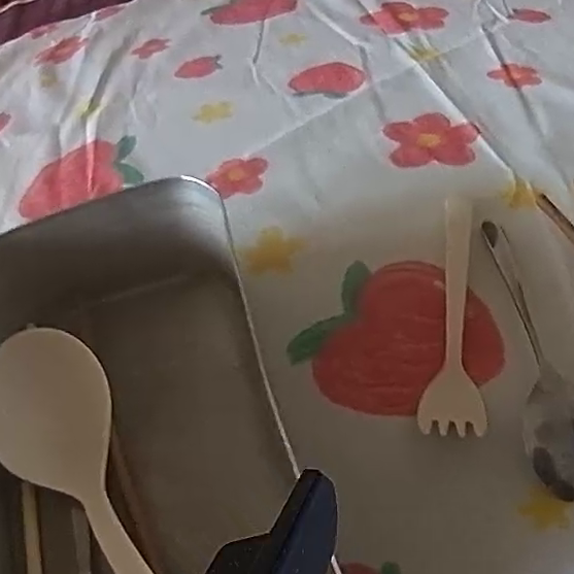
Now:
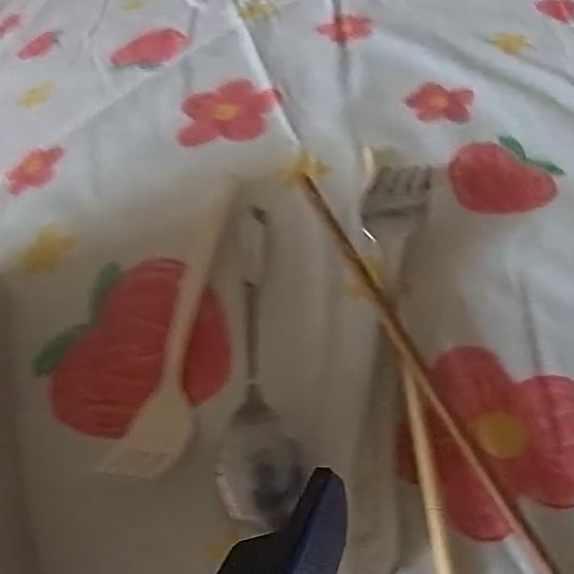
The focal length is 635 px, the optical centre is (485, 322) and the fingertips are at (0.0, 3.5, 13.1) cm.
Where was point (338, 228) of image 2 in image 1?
out of view
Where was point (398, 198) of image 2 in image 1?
out of view
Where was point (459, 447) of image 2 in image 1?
out of view
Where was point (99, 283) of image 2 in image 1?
[348, 280]
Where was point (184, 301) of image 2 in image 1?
[453, 297]
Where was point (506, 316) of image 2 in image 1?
out of view
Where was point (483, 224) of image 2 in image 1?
out of view
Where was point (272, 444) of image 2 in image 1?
[573, 414]
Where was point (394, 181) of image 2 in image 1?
out of view
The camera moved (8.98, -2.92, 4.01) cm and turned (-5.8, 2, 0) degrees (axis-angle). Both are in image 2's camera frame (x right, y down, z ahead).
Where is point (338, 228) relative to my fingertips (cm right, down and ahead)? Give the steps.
Same point in image 1: out of view, so can't triangulate
Depth ≈ 25.3 cm
Right of the camera ≈ -6.0 cm
Down from the camera ≈ -3.9 cm
Offset = (right, down, depth) - fingertips = (-6.0, -3.9, 25.3) - (0.0, 3.5, 13.1) = (-6.0, -7.4, 12.2) cm
Between the fingers? no
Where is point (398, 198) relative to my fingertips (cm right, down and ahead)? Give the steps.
Same point in image 1: out of view, so can't triangulate
Depth ≈ 24.4 cm
Right of the camera = (x - centre x) * depth / focal length = (398 - 485) * 24.4 / 635 = -3.3 cm
Down from the camera = (y - centre y) * depth / focal length = (198 - 322) * 24.4 / 635 = -4.8 cm
Offset = (right, down, depth) - fingertips = (-3.3, -4.8, 24.4) - (0.0, 3.5, 13.1) = (-3.3, -8.3, 11.3) cm
Between the fingers? no
